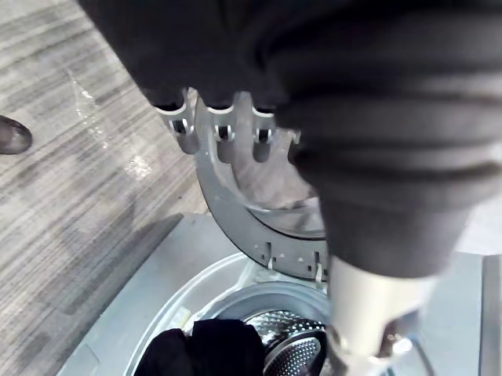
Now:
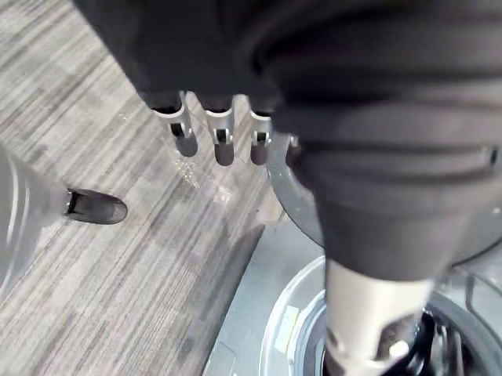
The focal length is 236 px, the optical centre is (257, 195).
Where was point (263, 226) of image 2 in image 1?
[181, 216]
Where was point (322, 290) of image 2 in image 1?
[224, 292]
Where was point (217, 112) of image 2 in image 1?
on the gripper
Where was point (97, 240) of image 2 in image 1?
out of view
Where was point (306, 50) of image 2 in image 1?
on the gripper
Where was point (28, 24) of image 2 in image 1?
out of view
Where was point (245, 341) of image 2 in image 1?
[114, 347]
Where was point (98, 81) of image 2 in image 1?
out of view
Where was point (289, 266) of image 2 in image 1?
[195, 262]
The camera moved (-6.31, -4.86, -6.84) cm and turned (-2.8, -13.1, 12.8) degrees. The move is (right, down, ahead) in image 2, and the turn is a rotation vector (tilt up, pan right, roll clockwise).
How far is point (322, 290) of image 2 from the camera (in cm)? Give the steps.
Same point in image 1: (224, 292)
Lens distortion: small
Corrected for the turn = (224, 292) rotated by (2.8, 13.1, -12.8) degrees = (299, 278)
Parallax in x = 299 - 322 = -23 px
Pixels from centre = 299 - 257 = 42 px
Depth = (focal length × move right - pixels from centre × move ahead) / parallax = (236 × (-6.31) - 42 × (-6.84)) / (-23) = (-1489.16 - (-287.28)) / (-23) = -1201.88 / (-23) = 52.3 cm
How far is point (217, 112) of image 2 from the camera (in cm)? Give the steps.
Same point in image 1: it moves with the camera, so can't triangulate
Depth ≈ 12.1 cm
